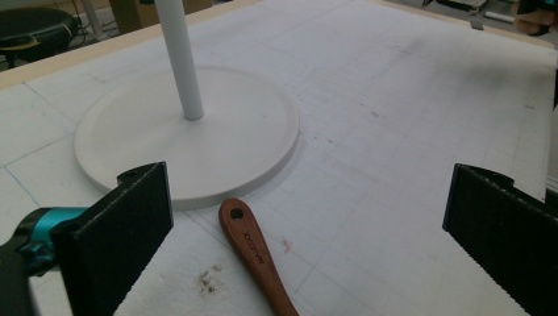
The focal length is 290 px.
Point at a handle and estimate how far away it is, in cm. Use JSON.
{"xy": [237, 220], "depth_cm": 19.5}
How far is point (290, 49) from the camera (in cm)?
42.3
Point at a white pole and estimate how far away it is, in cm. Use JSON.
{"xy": [179, 49], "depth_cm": 22.7}
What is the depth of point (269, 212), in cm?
21.6
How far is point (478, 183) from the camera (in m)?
0.08
